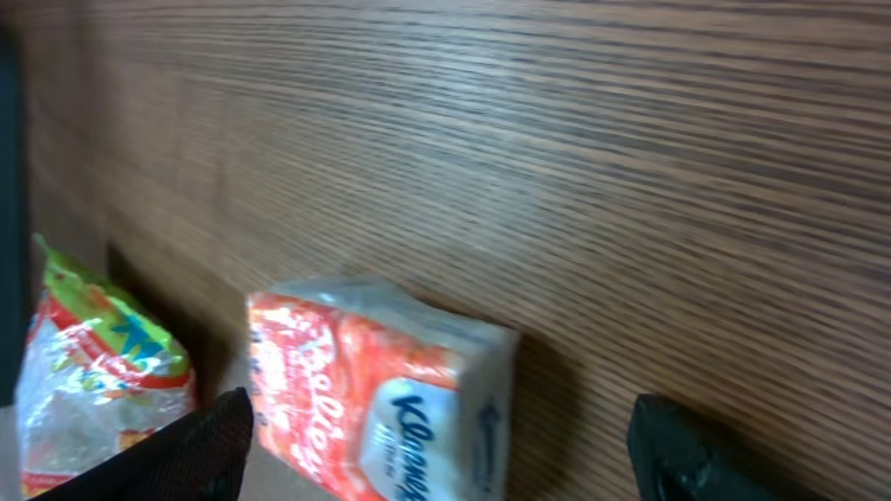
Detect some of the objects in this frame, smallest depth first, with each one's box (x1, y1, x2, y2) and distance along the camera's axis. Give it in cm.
1. colorful plastic snack bag: [248, 278, 518, 501]; 10.3 cm
2. colorful plastic snack bag: [17, 248, 195, 498]; 18.8 cm

